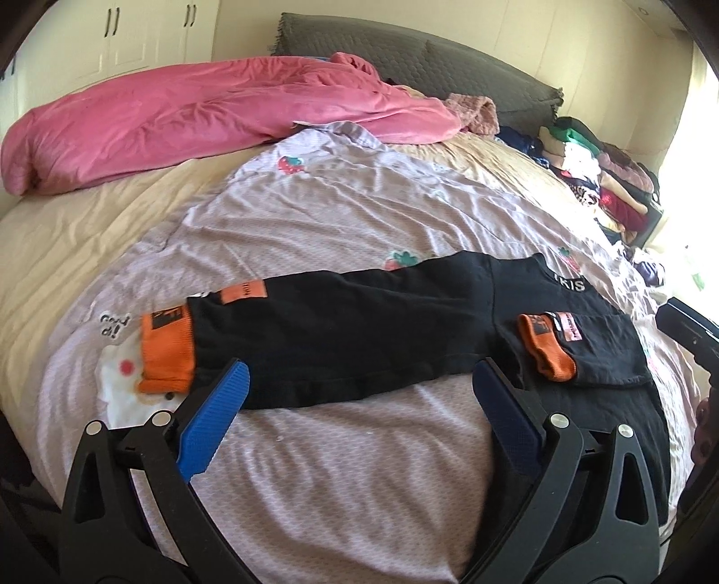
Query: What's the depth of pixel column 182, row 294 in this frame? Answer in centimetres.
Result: 23.1 centimetres
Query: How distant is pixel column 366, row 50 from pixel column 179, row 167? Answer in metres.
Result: 1.770 metres
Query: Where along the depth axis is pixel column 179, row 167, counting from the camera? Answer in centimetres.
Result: 42.9 centimetres
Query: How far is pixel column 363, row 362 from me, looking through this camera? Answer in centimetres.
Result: 20.9 centimetres
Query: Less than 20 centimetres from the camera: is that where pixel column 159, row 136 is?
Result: no
